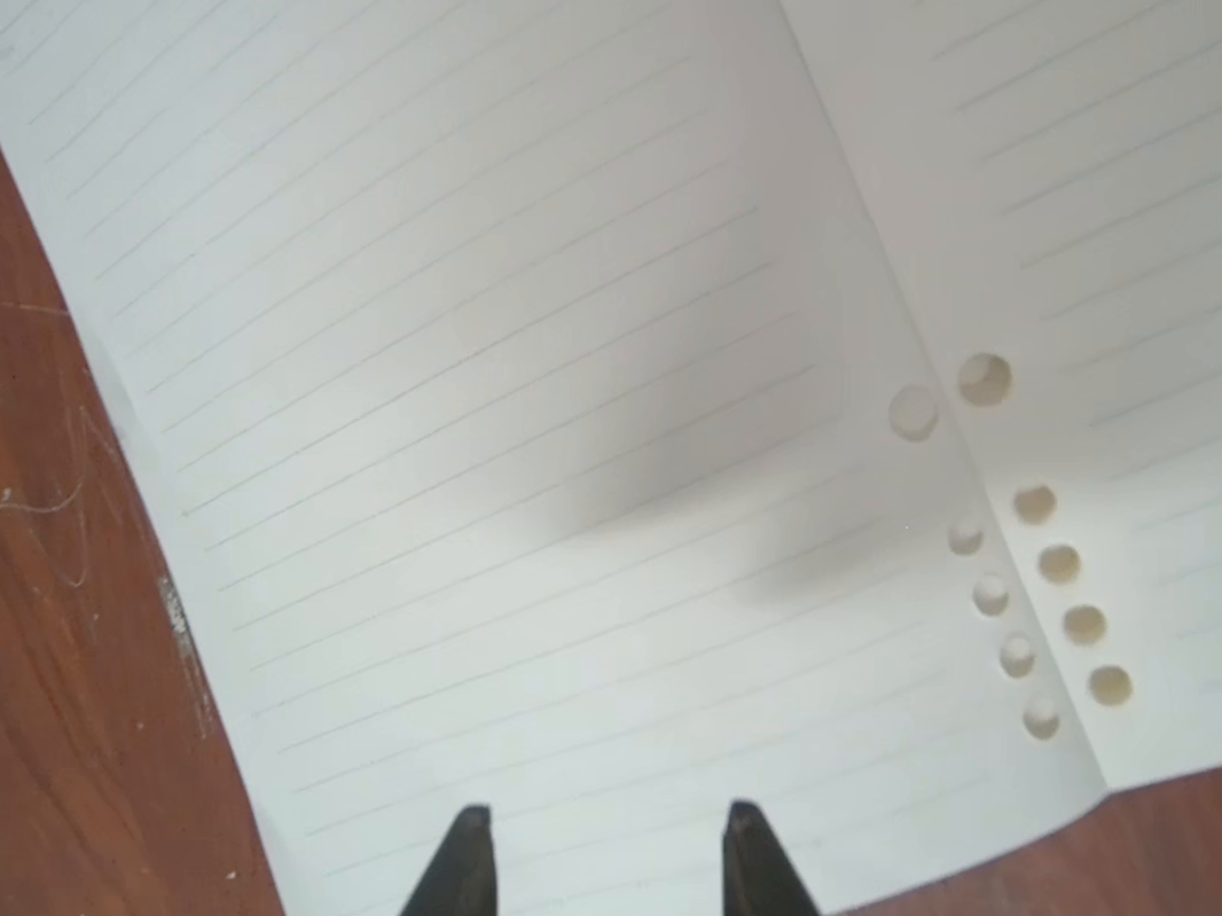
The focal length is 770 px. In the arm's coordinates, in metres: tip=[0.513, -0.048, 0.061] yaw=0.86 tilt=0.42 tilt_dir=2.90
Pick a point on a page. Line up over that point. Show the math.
Page: at (390, 76)
Going straight down, the gripper lands at: (682, 694)
Error right in the picture: about -0.054 m
Error up in the picture: about 0.104 m
Picture right, in the arm's axes = (cos(yaw), sin(yaw)) = (cos(0.86), sin(0.86)) = (0.652, 0.758)
Picture up, in the arm's axes = (-sin(yaw), cos(yaw)) = (-0.758, 0.652)
Move = error right * picture right + error up * picture up = -0.054 * (0.652, 0.758) + 0.104 * (-0.758, 0.652) = (-0.114, 0.027) m
Goal = tip + move = (0.513, -0.048) + (-0.114, 0.027) = (0.399, -0.021) m
Length of the move = sqrt((-0.114)^2 + 0.027^2) = 0.117 m
Lined up before the move (within 0.02 m)? 0.117 >= 0.02, so no
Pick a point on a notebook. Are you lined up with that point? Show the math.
Notebook: at (909, 267)
Going straight down, the gripper lands at: (682, 694)
Error right in the picture: about 0.037 m
Error up in the picture: about 0.071 m
Picture right, in the arm's axes = (cos(yaw), sin(yaw)) = (cos(0.86), sin(0.86)) = (0.652, 0.758)
Picture up, in the arm's axes = (-sin(yaw), cos(yaw)) = (-0.758, 0.652)
Move = error right * picture right + error up * picture up = 0.037 * (0.652, 0.758) + 0.071 * (-0.758, 0.652) = (-0.030, 0.074) m
Goal = tip + move = (0.513, -0.048) + (-0.030, 0.074) = (0.483, 0.026) m
Length of the move = sqrt((-0.030)^2 + 0.074^2) = 0.080 m
Lined up (within 0.02 m)? 0.080 >= 0.02, so no
